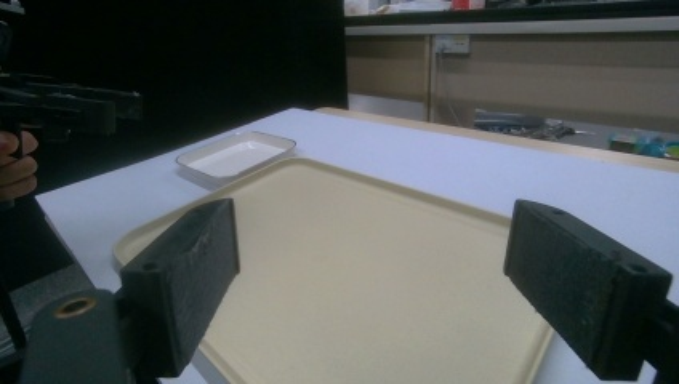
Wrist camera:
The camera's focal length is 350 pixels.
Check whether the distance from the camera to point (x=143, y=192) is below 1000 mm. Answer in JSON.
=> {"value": true}
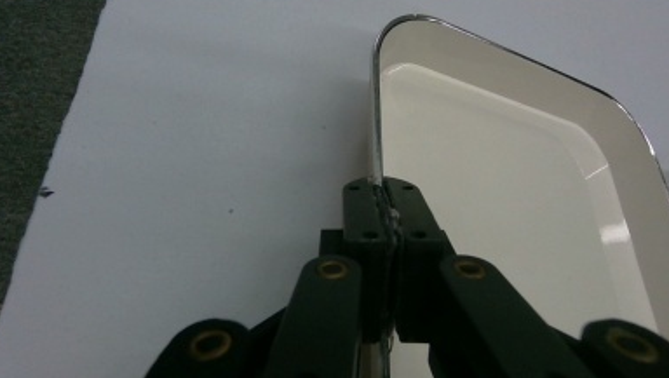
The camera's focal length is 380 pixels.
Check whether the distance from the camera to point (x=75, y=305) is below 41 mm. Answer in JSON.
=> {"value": false}
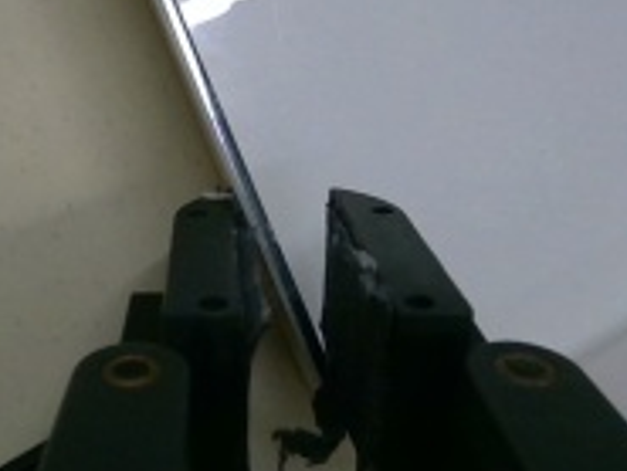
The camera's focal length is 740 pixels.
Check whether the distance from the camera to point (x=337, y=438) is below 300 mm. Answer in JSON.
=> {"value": true}
